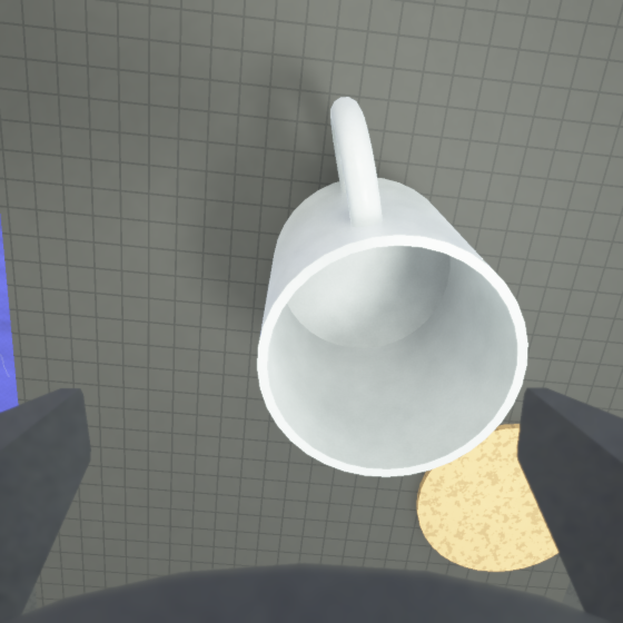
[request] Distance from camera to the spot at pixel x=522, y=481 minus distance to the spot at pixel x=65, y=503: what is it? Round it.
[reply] The gap is 22 cm.
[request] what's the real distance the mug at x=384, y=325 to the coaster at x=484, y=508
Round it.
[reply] Roughly 13 cm.
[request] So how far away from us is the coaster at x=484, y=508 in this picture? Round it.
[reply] 33 cm.
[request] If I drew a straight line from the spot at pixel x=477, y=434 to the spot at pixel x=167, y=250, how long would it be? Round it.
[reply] It comes to 16 cm.
